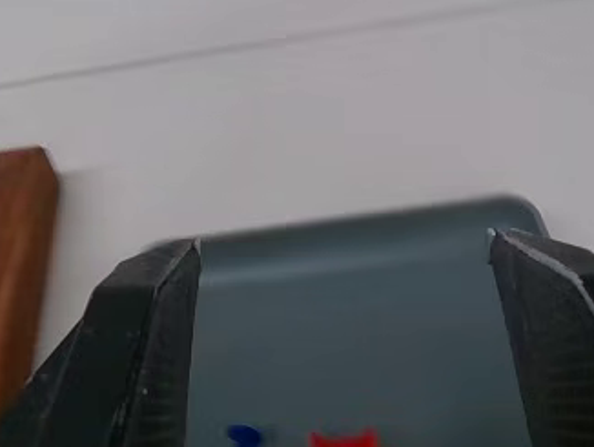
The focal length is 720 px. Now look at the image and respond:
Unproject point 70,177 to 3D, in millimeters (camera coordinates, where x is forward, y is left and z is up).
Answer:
(203, 65, 13)

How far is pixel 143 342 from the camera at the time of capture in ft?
0.228

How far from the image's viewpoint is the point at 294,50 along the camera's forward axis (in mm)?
239

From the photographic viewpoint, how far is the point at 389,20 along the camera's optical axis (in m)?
0.248

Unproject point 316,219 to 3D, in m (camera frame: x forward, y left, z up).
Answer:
(0.181, -0.005, 0.001)

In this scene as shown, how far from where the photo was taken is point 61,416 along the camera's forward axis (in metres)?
0.063

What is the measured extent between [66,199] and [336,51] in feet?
0.329

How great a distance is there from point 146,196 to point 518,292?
0.411 ft

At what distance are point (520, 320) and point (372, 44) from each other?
0.161m

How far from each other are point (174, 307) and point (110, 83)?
168mm

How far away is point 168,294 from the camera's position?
7.9 cm

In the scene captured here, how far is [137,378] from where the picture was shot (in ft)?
0.218

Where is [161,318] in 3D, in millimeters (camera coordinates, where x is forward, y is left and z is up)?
(76, 14, -10)

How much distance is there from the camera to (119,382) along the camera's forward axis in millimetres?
65

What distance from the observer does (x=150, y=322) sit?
0.072 m

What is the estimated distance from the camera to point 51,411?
6.4cm
